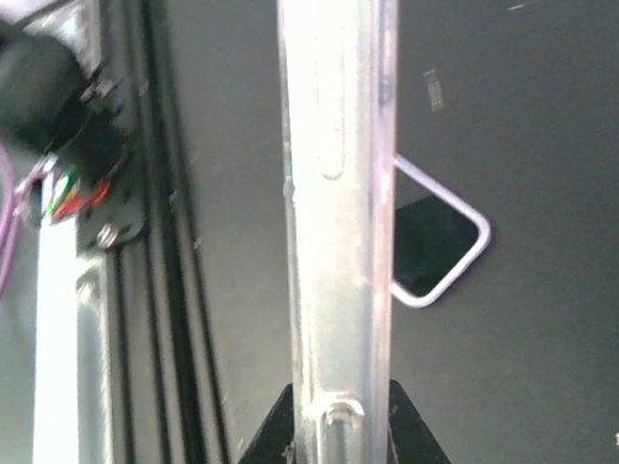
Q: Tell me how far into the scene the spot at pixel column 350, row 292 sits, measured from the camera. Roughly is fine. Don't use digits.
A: fifty-one millimetres
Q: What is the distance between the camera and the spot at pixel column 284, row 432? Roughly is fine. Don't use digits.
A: seventy millimetres
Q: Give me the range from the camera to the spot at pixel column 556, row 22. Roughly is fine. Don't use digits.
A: three hundred seventy-seven millimetres
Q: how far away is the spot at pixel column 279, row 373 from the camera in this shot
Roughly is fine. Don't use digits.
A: three hundred thirty-seven millimetres
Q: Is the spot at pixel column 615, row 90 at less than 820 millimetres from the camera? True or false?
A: true
